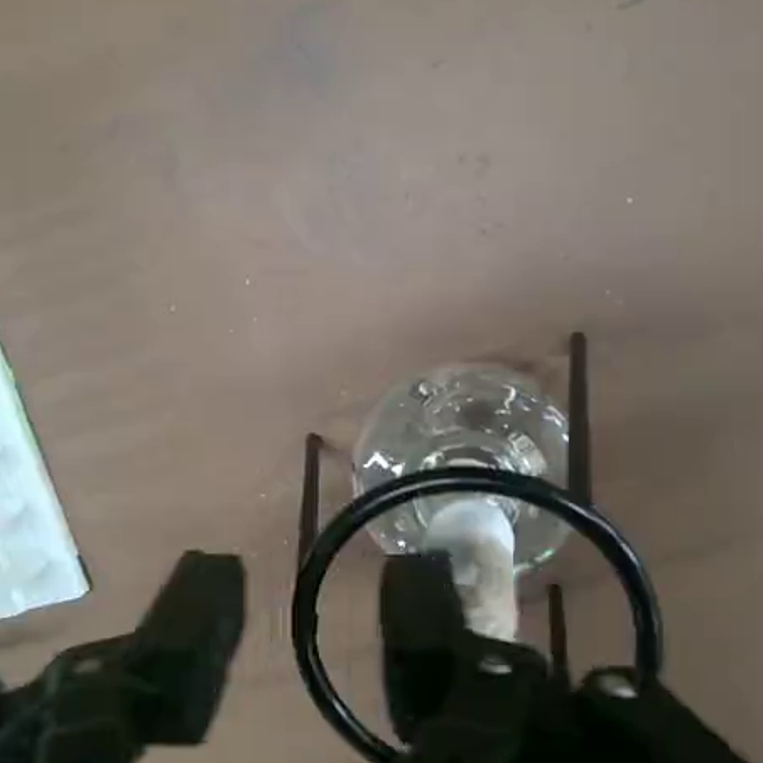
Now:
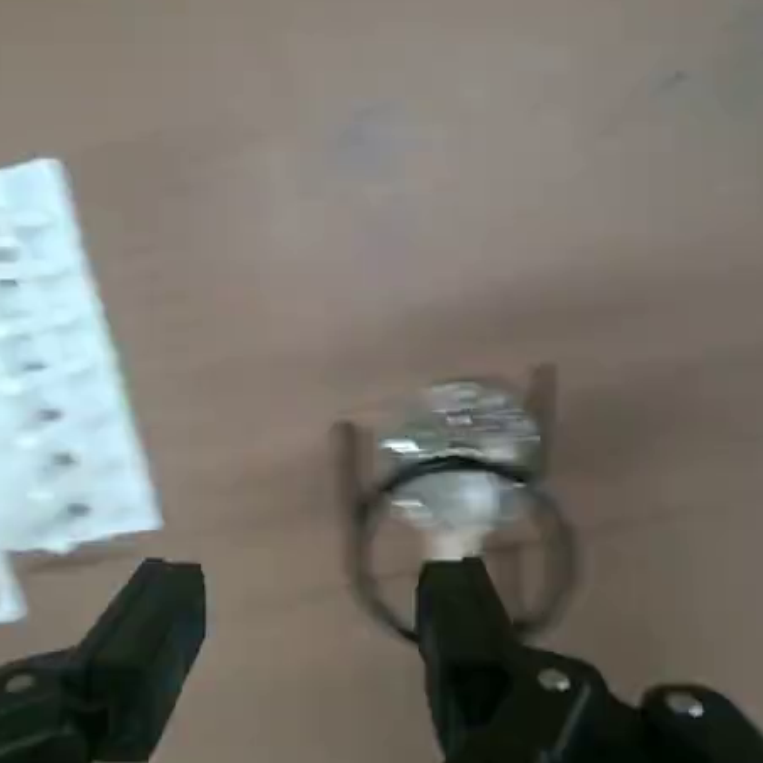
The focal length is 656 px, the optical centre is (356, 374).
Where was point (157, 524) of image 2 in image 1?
[83, 591]
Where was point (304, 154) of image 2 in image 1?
[223, 82]
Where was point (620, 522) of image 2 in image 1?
[696, 548]
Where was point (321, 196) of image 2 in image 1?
[251, 137]
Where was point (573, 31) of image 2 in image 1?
out of view
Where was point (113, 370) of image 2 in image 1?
[9, 393]
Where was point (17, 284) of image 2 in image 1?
out of view
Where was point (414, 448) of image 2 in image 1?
[398, 467]
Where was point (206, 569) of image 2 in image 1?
hidden
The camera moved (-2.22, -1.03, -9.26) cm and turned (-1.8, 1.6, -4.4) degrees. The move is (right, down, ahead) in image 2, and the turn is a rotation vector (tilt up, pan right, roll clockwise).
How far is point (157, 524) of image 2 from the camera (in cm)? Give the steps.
Match in image 1: (83, 591)
Lens distortion: small
With the camera's turn undone = (83, 591) rotated by (1.8, -1.6, 4.4) degrees = (49, 549)
Disparity in x = 49 − 157 = -108 px
Pixels from centre = 49 − 356 = -307 px
Depth = (focal length × move right − pixels from centre × move ahead) / disparity = (656 × (-2.22) − (-307) × (-9.26)) / (-108) = (-1456.32 − 2842.82) / (-108) = -4299.14 / (-108) = 39.8 cm
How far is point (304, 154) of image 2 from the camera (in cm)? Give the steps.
Match in image 1: (223, 82)
Lens distortion: small
With the camera's turn undone = (223, 82) rotated by (1.8, -1.6, 4.4) degrees = (226, 45)
Disparity in y = 45 − 154 = -109 px
Pixels from centre = 45 − 374 = -329 px
Depth = (focal length × move down − pixels from centre × move ahead) / disparity = (656 × (-1.03) − (-329) × (-9.26)) / (-109) = (-675.68 − 3046.54) / (-109) = -3722.22 / (-109) = 34.1 cm
